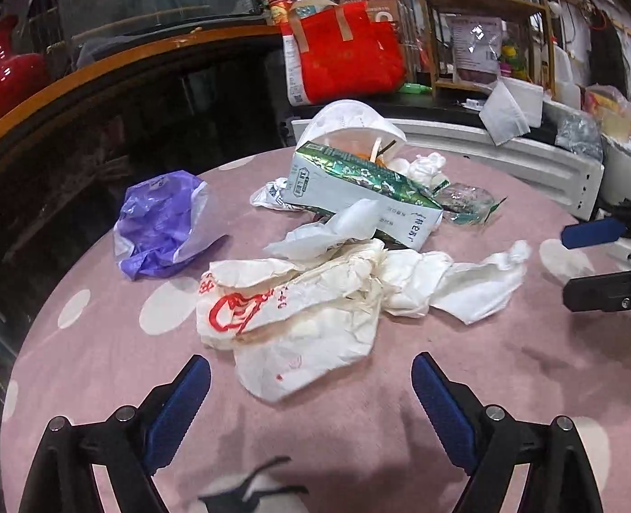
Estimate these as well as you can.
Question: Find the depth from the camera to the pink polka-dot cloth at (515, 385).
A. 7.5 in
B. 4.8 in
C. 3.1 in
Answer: B

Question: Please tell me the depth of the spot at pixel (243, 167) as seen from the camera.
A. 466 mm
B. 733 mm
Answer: A

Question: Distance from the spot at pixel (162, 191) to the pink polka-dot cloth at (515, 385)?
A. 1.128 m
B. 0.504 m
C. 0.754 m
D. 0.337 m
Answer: D

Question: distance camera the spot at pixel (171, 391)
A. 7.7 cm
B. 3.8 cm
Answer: A

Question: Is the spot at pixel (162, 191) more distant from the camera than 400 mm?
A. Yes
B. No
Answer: B

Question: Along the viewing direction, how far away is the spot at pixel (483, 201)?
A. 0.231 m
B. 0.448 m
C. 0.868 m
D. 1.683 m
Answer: A

